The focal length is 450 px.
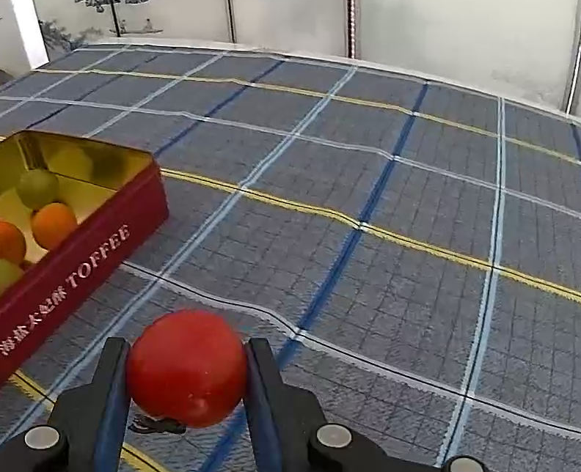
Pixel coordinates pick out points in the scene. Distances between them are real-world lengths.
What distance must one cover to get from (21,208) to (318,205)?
10.14 inches

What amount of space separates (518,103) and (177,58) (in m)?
0.504

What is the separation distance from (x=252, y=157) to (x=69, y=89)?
356 mm

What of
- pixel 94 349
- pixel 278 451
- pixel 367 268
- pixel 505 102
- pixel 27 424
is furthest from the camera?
pixel 505 102

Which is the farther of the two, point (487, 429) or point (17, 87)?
point (17, 87)

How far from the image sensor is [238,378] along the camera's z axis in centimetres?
10.6

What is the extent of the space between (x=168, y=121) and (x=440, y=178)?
0.289 metres

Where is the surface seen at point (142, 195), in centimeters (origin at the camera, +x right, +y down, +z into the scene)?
(-10.2, -2.9, 30.0)

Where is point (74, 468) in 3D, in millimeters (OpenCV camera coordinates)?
(-36, 42, 65)

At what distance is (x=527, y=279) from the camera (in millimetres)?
290

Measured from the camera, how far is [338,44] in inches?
38.24

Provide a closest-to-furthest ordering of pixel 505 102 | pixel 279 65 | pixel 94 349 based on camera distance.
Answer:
pixel 94 349 → pixel 505 102 → pixel 279 65

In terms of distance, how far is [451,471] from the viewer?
7.0 cm

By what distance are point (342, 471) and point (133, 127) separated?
17.89 inches

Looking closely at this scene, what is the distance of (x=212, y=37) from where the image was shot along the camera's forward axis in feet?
4.270

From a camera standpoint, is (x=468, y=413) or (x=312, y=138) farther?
(x=312, y=138)

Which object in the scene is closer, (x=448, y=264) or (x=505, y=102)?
(x=448, y=264)

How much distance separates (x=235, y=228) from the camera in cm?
32.8

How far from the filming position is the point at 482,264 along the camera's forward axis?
0.987 feet

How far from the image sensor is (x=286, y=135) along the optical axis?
438mm

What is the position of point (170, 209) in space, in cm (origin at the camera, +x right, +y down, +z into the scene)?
(-9.3, -2.1, 34.4)

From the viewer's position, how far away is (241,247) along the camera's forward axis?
312mm

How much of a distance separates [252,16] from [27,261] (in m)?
1.064
